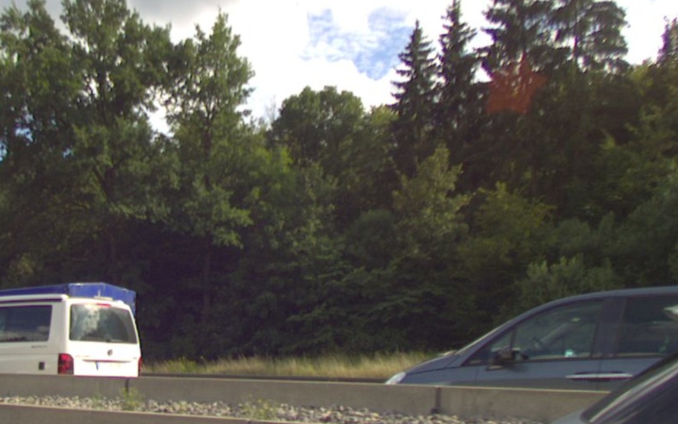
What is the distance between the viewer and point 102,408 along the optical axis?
808cm

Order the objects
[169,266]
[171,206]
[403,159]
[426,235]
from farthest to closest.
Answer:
[403,159]
[169,266]
[171,206]
[426,235]

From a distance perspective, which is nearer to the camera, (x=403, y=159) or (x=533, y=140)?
(x=533, y=140)

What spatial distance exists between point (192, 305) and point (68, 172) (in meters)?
50.9

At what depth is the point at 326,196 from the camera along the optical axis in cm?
5183

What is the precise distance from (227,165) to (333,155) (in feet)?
56.6

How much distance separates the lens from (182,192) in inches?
2151

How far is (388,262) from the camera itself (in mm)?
51264

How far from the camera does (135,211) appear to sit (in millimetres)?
47599

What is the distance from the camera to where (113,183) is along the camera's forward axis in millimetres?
51186

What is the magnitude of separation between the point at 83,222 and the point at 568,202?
103 feet

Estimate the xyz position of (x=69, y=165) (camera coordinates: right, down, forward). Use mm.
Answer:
(-14741, -2686, 46306)

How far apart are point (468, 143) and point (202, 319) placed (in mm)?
62252

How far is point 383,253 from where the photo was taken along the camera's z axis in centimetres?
5130

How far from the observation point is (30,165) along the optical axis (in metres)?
49.2

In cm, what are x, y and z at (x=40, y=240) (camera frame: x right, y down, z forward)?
(-1954, 156, 5488)

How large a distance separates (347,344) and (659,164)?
1975cm

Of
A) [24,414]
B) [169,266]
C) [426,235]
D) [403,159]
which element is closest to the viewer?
[24,414]

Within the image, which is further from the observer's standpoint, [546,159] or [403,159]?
[403,159]

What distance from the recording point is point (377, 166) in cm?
6689

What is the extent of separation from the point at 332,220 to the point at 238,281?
21.4 feet

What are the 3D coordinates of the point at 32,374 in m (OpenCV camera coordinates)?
(-3.61, 1.85, 9.70)

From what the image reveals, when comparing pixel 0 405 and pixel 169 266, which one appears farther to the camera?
pixel 169 266
